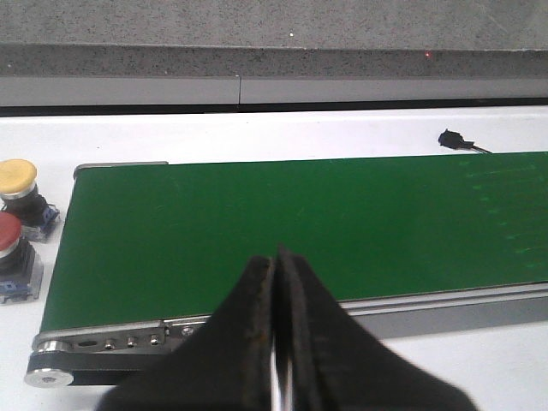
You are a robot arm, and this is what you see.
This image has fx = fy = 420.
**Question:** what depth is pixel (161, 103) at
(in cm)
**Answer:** 54.3cm

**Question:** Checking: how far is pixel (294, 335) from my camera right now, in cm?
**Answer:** 8.2cm

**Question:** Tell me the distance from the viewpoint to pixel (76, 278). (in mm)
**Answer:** 296mm

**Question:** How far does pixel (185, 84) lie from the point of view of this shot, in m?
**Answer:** 0.528m

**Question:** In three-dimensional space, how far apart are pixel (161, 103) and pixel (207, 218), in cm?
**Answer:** 25.7cm

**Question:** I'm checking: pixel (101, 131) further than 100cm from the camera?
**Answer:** Nope

